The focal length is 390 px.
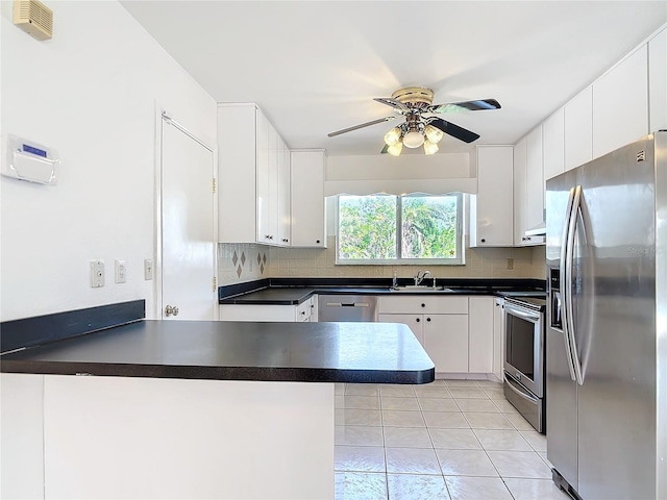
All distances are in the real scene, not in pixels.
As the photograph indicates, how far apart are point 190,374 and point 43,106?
1.01m

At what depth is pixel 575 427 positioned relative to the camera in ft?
6.22

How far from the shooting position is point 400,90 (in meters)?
2.40

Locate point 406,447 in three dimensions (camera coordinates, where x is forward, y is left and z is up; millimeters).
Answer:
(2451, -466, -1253)

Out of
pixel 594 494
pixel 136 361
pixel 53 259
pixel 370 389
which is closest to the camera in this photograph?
pixel 136 361

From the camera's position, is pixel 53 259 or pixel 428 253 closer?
pixel 53 259

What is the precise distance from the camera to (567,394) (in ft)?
6.52

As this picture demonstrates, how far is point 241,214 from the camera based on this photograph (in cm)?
275

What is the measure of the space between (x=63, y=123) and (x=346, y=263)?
3205 millimetres

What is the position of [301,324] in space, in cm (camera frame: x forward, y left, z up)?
(163, 13, -31)

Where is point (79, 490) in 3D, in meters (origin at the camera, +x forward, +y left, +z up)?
(1.20, 0.79, -0.75)

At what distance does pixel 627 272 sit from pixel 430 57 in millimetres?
1392

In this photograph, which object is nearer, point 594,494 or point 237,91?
point 594,494

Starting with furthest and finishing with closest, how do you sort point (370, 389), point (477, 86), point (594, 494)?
point (370, 389) > point (477, 86) > point (594, 494)

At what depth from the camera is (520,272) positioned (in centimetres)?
412

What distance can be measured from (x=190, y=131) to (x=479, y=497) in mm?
2539

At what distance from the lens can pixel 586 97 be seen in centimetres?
245

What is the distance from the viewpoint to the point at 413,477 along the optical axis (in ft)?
6.99

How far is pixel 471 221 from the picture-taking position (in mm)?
4051

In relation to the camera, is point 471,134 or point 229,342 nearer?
point 229,342

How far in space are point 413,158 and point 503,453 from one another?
2.86 m

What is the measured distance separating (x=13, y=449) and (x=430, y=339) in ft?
10.5

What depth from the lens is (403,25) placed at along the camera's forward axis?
70.1 inches
